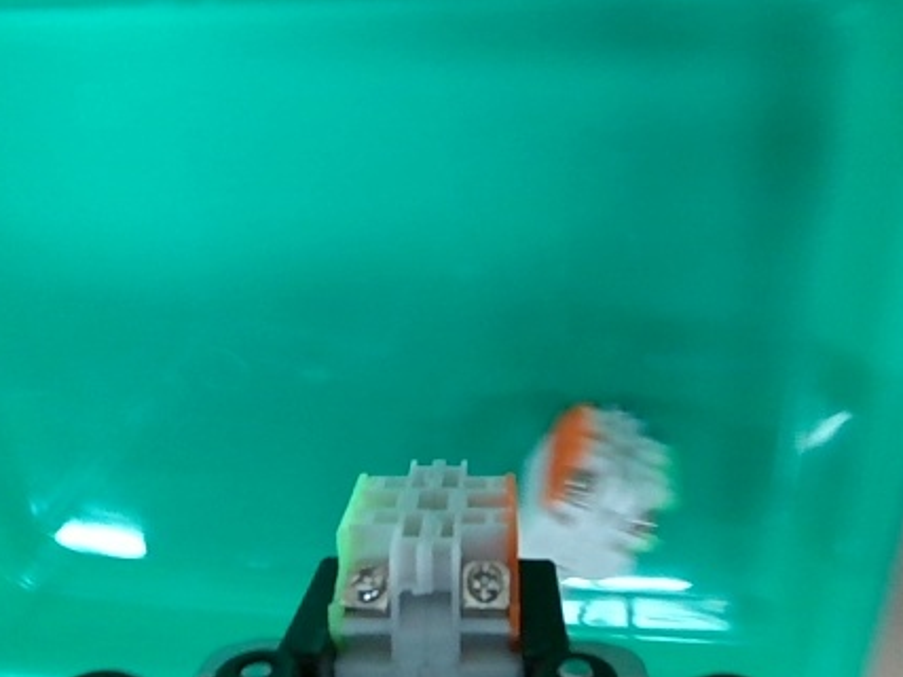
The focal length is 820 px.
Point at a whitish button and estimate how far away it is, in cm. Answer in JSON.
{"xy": [432, 549], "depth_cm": 13.0}
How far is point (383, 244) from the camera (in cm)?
23.1
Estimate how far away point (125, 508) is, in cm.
30.0
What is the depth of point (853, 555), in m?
0.234
